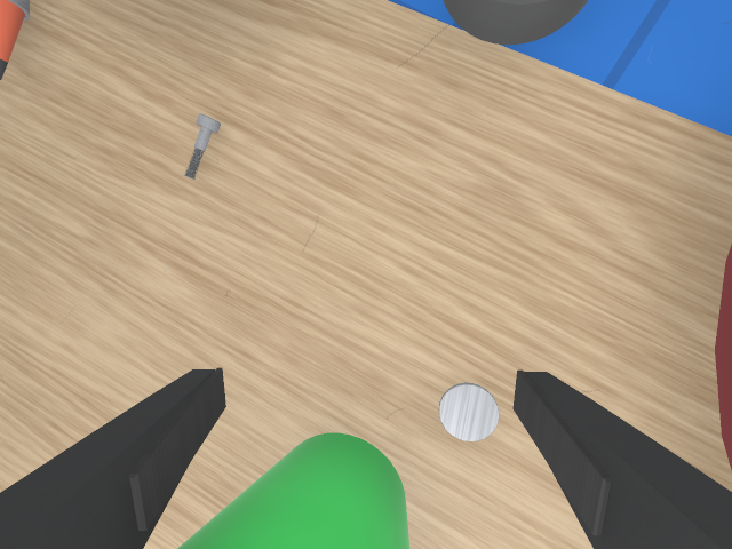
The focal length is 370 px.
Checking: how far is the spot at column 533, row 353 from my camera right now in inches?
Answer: 4.7 inches.
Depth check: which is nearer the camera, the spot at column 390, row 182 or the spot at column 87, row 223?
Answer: The spot at column 390, row 182.
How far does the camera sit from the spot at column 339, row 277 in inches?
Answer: 5.1 inches.
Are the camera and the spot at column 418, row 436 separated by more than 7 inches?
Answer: No.
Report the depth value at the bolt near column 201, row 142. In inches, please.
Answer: 5.2 inches.
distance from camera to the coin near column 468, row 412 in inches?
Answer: 4.8 inches.
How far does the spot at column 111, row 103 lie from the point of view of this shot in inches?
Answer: 5.7 inches.
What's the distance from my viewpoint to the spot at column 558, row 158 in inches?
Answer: 4.5 inches.
